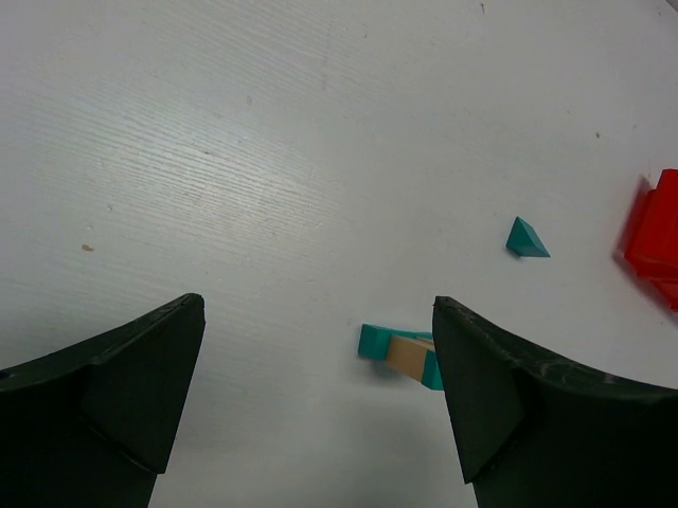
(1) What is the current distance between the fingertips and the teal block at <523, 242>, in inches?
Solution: 12.7 in.
